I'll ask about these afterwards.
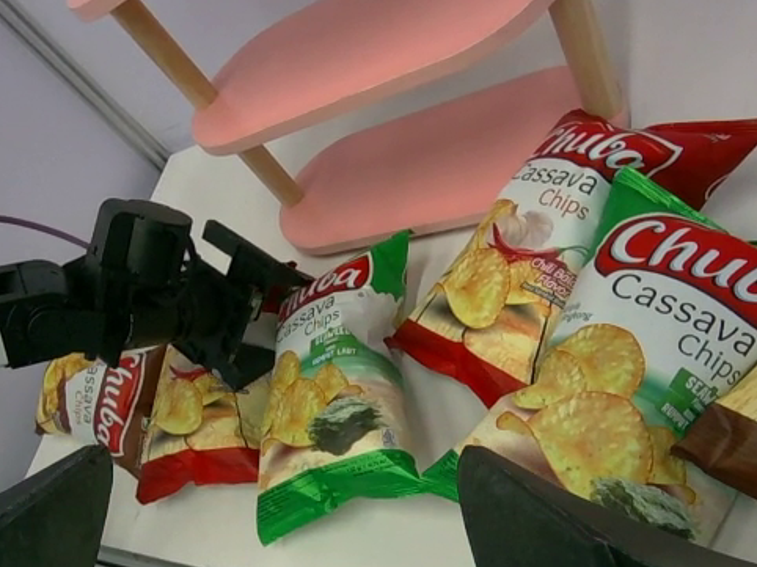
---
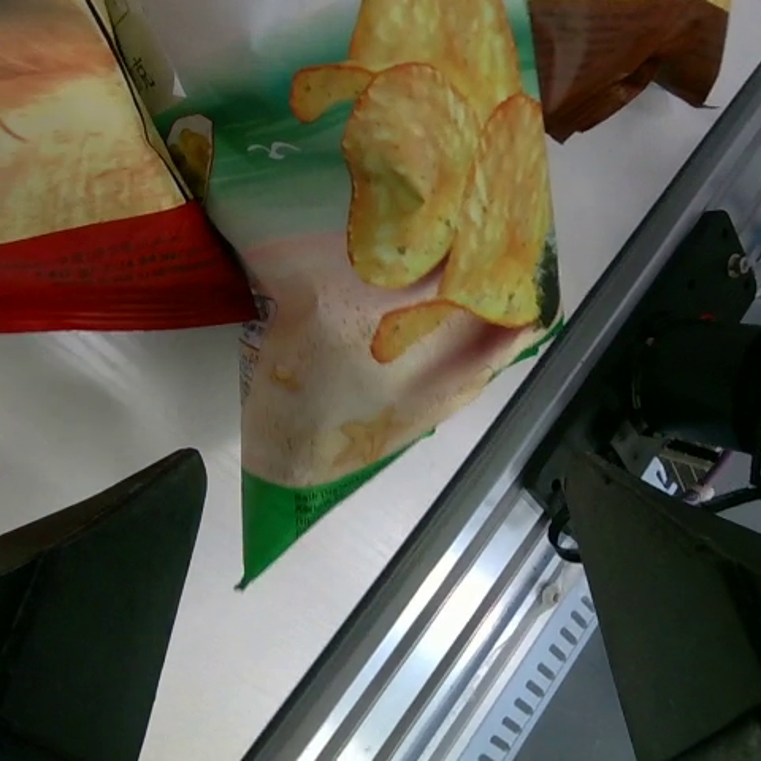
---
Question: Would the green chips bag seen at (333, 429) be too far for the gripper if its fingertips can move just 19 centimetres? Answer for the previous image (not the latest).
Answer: Yes

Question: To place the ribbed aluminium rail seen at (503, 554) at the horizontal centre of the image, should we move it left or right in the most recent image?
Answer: left

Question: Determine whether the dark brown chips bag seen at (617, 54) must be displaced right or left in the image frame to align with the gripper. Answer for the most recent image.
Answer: left

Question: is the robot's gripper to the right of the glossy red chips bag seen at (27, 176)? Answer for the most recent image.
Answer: Yes

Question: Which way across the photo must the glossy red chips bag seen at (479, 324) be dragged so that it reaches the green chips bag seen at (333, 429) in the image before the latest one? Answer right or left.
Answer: left

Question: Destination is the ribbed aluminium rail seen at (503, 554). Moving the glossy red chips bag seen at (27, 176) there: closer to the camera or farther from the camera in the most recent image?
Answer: farther

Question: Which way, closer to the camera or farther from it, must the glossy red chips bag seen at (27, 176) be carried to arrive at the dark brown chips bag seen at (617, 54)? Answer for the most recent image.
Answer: farther

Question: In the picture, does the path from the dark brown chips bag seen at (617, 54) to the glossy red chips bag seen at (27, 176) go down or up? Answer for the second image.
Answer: down

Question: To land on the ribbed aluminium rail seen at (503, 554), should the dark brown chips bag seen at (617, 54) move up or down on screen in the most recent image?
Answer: down

